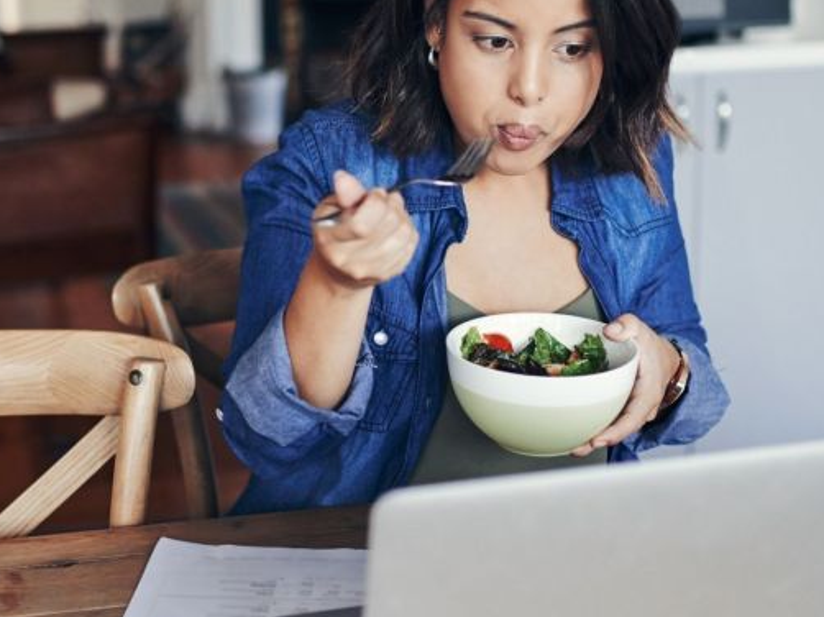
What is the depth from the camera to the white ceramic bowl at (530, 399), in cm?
96.5
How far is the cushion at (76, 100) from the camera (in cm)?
597.7
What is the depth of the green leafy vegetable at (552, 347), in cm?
106.8
